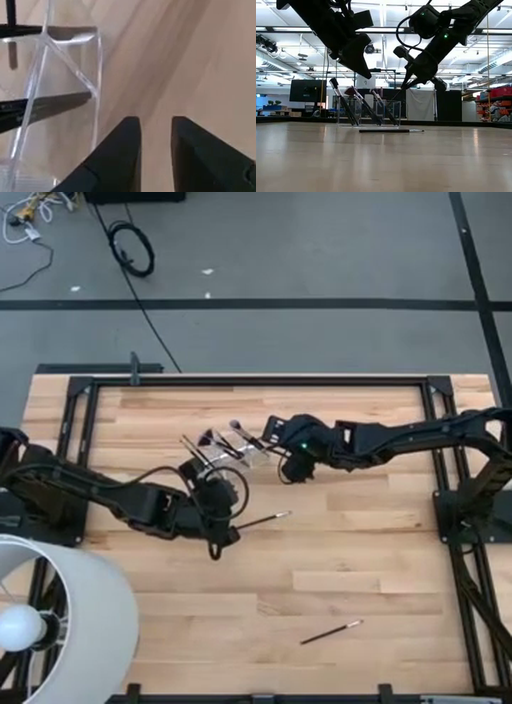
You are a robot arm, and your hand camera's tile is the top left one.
> Find the distance between pixel 241,137 and the camera.
1) 10.6 centimetres
2) 22.6 centimetres
3) 5.0 centimetres
4) 2.3 centimetres
2
> Where along the depth axis is pixel 238,183, counting from the camera?
1) 11.4 centimetres
2) 6.8 centimetres
2
> please estimate depth for pixel 26,94
1) 19.5 centimetres
2) 28.2 centimetres
2
